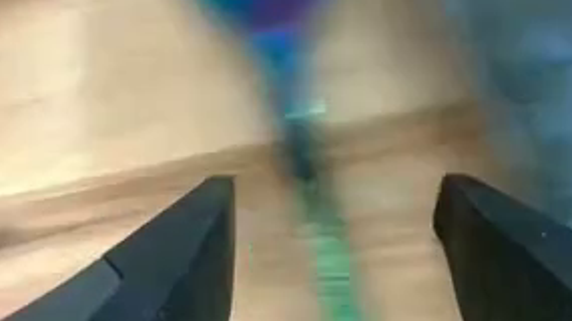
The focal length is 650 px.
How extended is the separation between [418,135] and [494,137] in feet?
0.043

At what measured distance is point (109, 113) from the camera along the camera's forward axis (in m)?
0.118

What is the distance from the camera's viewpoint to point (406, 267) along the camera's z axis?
124mm

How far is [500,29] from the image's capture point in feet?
0.335

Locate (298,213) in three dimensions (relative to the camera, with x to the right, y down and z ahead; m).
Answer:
(0.002, 0.010, 0.122)

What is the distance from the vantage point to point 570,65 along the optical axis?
0.338ft

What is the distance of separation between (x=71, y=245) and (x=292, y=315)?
45 mm

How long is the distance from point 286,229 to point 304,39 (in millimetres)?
36

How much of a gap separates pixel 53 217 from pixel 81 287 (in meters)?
0.063

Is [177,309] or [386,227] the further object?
[386,227]

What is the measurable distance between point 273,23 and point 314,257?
0.147ft

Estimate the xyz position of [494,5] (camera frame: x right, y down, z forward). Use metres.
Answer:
(0.033, -0.025, 0.100)

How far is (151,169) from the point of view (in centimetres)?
12.1

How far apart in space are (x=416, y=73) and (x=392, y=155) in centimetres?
1.6

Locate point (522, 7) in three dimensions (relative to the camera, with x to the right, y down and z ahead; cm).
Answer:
(3.7, -2.4, 10.0)

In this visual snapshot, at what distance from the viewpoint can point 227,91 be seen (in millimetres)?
115

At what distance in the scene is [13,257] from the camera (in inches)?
5.09

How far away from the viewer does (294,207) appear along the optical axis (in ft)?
0.398

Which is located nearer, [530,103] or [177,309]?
[177,309]

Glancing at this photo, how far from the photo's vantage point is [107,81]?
11.6cm

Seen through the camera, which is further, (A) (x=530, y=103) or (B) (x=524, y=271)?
(A) (x=530, y=103)
